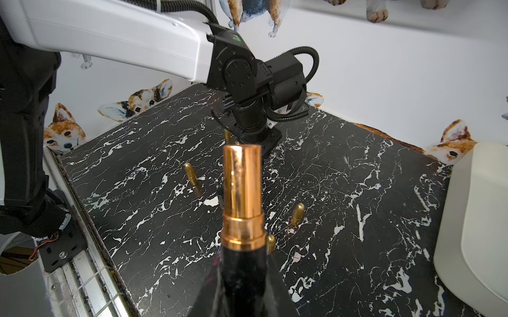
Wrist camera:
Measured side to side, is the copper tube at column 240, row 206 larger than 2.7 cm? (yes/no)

No

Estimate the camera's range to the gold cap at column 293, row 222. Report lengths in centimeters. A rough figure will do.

Approx. 38 cm

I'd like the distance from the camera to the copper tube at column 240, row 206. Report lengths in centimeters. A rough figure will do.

Approx. 6 cm

